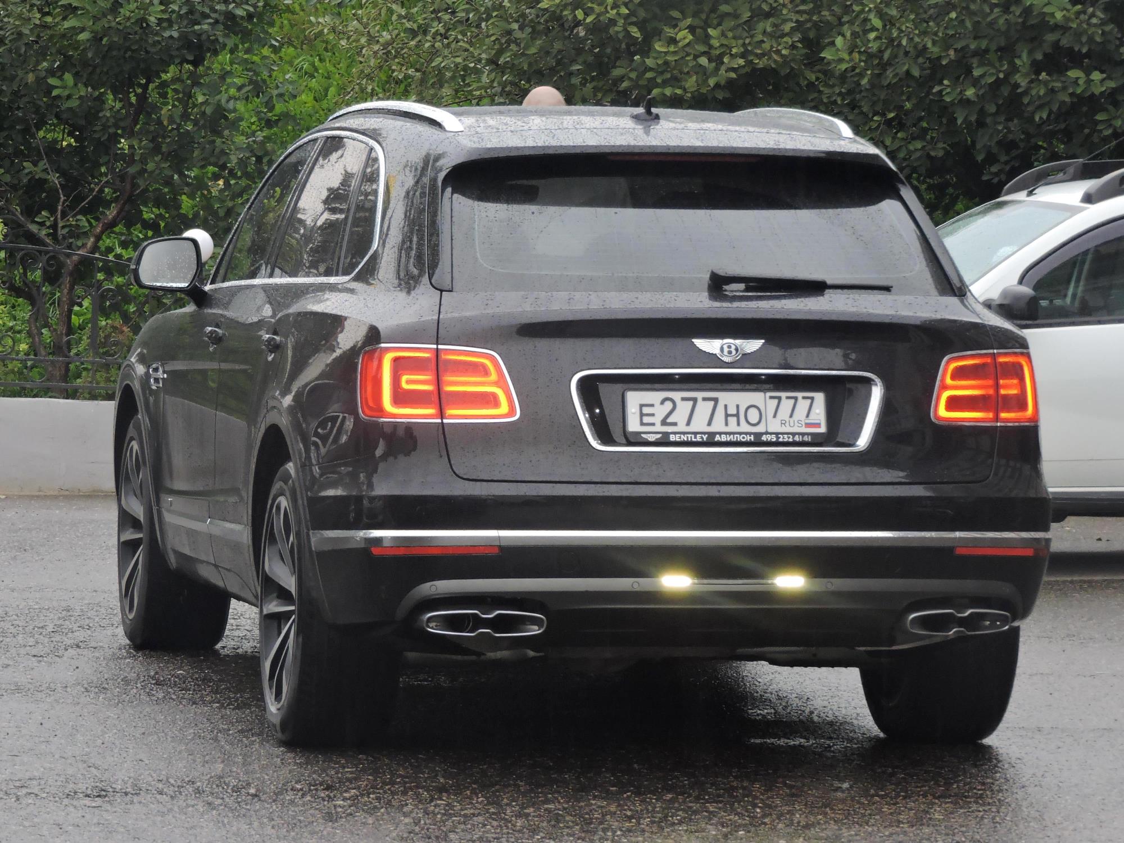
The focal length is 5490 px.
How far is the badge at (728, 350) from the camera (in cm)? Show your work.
Edges: (691, 340), (764, 340)
Physical span ≈ 18.4 cm
Span in pixels = 764 - 691 = 73 px
Distance = focal length × physical span / span in pixels = 5490 × 18.4 / 73 = 1383.8 cm
